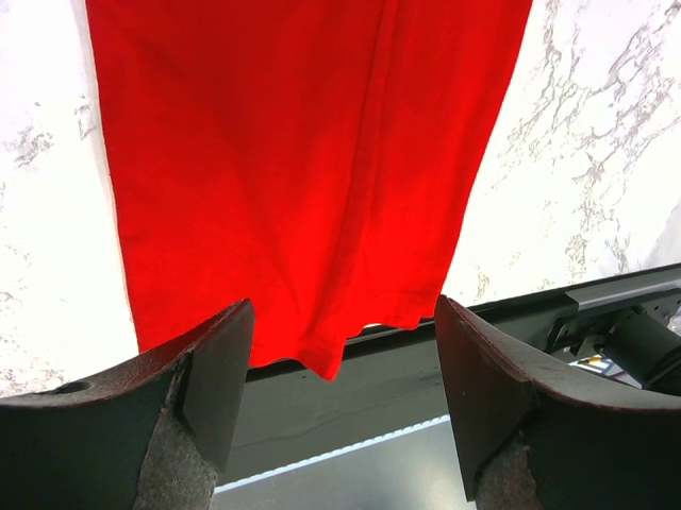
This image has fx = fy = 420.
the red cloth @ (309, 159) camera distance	221 mm
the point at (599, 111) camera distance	292 mm
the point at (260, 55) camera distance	188 mm
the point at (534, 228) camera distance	334 mm
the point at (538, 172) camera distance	302 mm
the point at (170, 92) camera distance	183 mm
